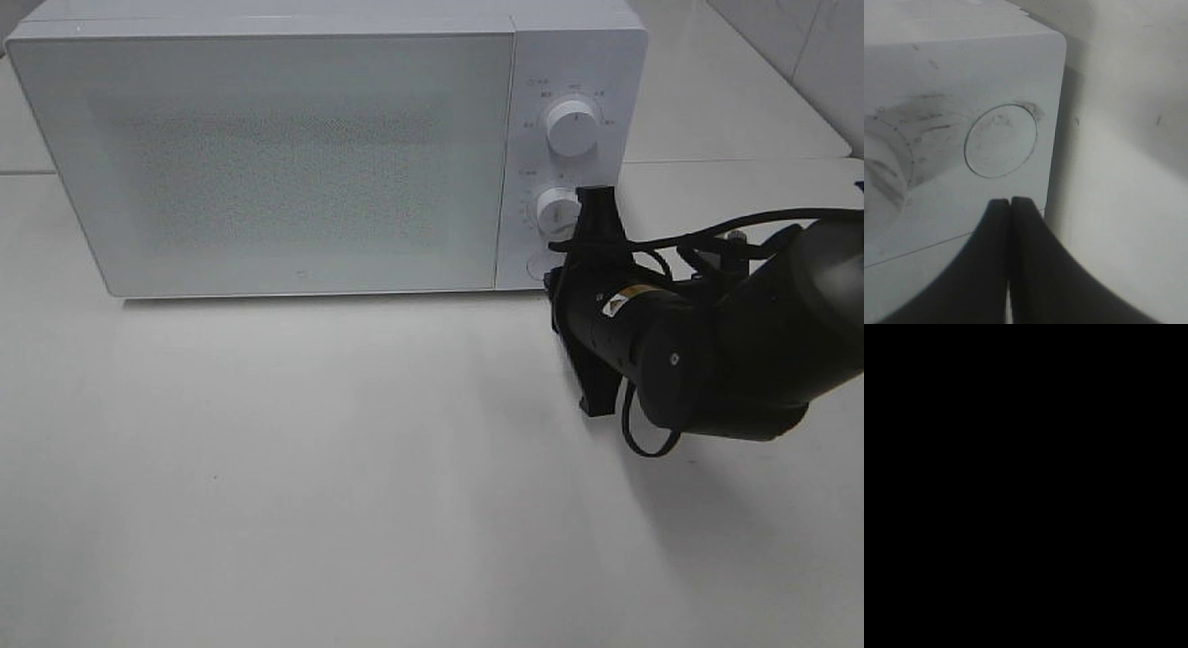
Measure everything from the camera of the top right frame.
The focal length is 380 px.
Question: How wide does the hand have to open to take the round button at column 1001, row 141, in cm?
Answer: 3.5 cm

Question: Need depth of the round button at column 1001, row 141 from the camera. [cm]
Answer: 16.3 cm

